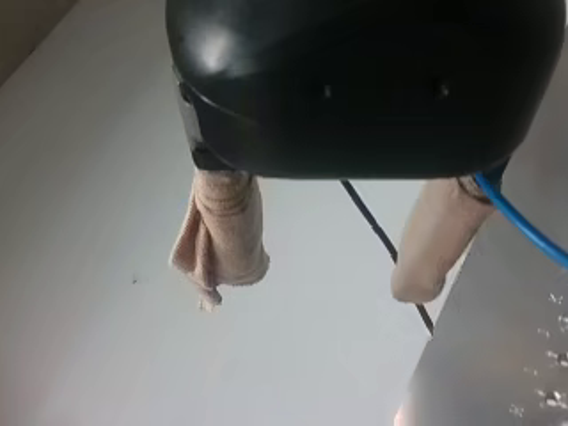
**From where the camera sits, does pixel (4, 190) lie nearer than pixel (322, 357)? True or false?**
False.

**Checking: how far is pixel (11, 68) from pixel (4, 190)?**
0.68 m.

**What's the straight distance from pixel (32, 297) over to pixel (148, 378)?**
0.45 m.

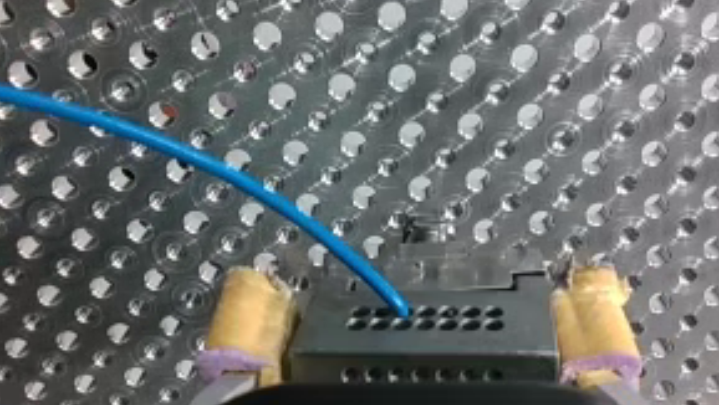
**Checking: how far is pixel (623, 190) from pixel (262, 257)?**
0.13 m.

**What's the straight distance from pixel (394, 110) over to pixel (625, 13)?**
0.08 m.

